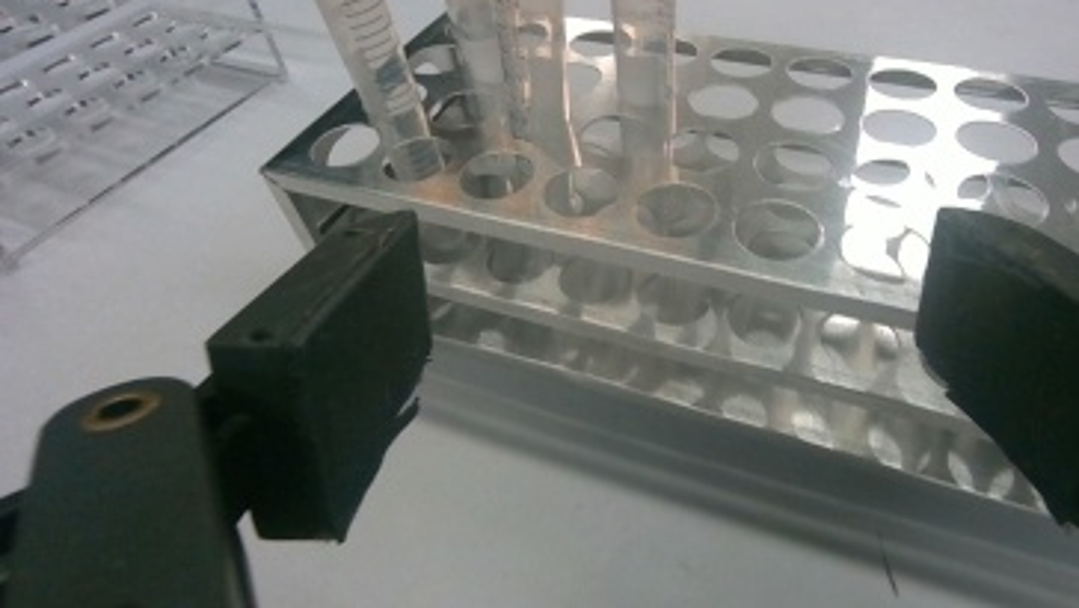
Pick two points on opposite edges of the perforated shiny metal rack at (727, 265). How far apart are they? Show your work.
Actual size ≈ 11.1 cm
Edge pixels: (738, 419), (787, 49)
Size in the image = √((787 − 738)² + (419 − 49)²) = 373 px
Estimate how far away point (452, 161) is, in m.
0.17
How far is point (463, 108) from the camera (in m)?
0.18
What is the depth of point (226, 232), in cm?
26.3
